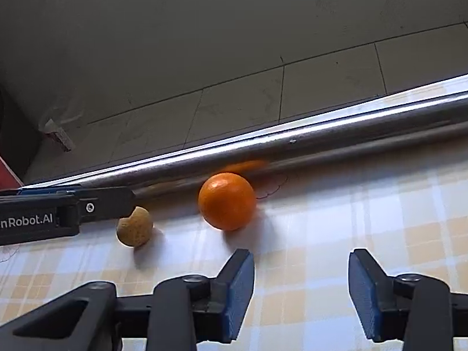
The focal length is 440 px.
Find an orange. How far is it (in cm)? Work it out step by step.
Location: (227, 201)
Edges: (219, 173), (235, 231)
Size in pixels = √((235 - 219)² + (231 - 173)²) = 60 px
Actual size ≈ 3.7 cm
Distance from the camera = focal length · actual size / size in pixels = 440 · 3.7 / 60 = 27.1 cm
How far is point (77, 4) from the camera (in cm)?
124.3
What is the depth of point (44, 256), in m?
0.32
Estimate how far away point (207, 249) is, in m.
0.27
